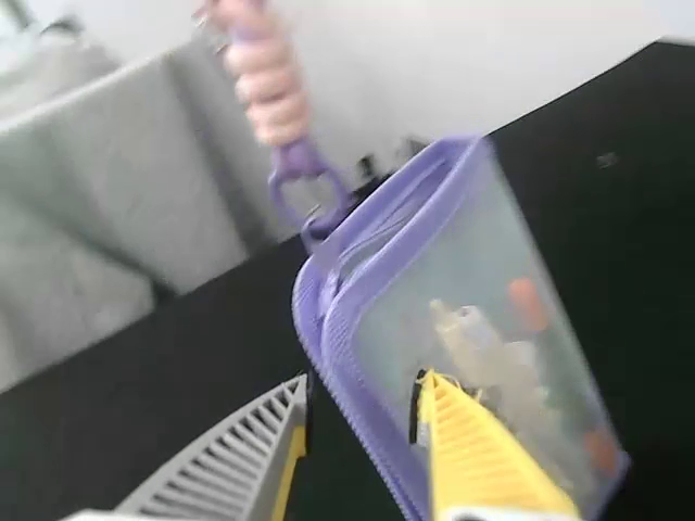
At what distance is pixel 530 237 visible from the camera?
18.02 inches

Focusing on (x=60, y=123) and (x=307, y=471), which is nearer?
(x=307, y=471)

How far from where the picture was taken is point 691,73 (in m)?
0.580

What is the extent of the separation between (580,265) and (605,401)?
13.0cm

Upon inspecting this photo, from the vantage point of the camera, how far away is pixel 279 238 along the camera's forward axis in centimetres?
78.7

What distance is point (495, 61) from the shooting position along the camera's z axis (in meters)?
1.222

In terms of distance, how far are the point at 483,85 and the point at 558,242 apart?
39.86 inches

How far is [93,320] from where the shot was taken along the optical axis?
0.666 m

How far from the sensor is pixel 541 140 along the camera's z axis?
57.7 centimetres

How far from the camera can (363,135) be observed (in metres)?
2.051

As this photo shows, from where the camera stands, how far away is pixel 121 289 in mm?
673

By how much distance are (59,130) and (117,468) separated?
0.399 meters

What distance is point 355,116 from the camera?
201.1 centimetres

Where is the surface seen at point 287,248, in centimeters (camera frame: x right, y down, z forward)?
(-5.9, -0.9, 59.2)

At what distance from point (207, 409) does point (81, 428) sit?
0.449 ft

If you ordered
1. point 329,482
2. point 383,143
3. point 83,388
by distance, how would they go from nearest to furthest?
point 329,482 < point 83,388 < point 383,143

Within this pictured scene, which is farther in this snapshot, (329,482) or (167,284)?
(167,284)

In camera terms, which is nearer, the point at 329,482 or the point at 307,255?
the point at 329,482

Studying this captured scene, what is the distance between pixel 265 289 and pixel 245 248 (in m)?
0.227

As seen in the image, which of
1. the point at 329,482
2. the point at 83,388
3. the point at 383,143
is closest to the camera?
the point at 329,482

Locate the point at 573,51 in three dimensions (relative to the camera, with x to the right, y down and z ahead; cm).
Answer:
(46.9, -40.2, 97.8)

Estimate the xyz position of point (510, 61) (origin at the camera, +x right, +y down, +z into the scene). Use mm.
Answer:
(413, -459, 1172)

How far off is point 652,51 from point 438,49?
870mm
